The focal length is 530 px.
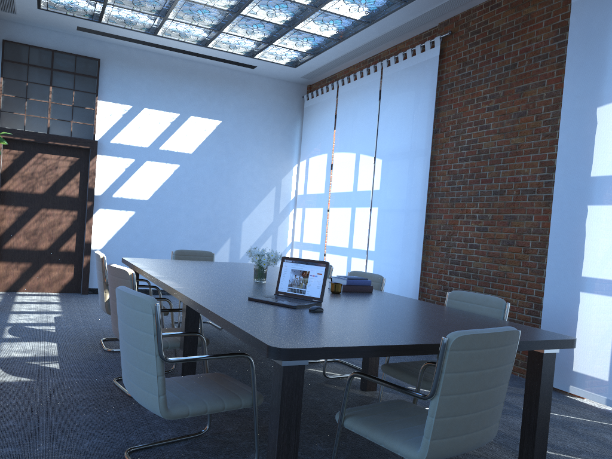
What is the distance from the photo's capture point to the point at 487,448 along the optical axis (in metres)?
3.33

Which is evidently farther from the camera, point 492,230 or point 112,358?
point 492,230

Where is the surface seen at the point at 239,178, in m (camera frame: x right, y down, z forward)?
(-1.19, -1.28, 9.49)

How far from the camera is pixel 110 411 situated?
11.4 ft

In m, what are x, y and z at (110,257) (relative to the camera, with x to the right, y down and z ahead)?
(-3.17, 0.12, 8.61)

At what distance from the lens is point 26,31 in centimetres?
787

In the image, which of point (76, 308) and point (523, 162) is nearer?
point (523, 162)

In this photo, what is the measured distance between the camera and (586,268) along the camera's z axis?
15.1ft

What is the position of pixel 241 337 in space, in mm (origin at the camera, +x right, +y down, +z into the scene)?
(-288, 392, 2375)

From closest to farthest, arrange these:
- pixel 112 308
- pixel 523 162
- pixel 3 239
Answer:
pixel 112 308
pixel 523 162
pixel 3 239

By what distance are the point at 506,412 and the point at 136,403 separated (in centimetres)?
276

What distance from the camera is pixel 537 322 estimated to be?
510 centimetres

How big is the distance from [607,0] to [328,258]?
5.24m

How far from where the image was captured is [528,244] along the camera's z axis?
5.24m

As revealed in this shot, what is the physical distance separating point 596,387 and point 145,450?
3.66 metres

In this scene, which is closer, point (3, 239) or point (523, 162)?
point (523, 162)

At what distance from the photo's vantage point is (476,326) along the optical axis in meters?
3.00

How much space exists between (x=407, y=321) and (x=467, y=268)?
3.26m

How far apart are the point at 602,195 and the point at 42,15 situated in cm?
743

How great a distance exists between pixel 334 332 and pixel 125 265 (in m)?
6.96

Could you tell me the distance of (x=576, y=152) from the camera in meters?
4.74

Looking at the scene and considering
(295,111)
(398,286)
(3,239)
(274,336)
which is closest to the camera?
(274,336)

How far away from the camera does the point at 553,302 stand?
4.86m
